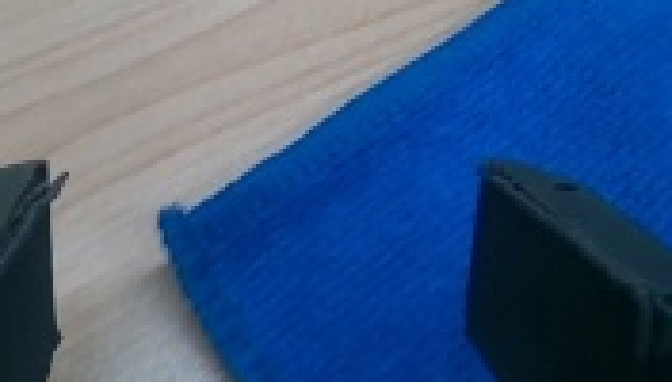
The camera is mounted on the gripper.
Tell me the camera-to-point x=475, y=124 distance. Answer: About 14.1 centimeters
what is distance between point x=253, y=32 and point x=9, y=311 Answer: About 8.7 centimeters
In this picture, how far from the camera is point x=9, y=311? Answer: About 7.5 centimeters
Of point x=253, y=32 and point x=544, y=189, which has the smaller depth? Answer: Point x=544, y=189
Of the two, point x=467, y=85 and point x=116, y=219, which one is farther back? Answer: Point x=467, y=85
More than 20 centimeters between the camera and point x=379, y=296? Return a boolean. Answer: False
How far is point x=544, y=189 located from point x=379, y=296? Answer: About 3.7 centimeters
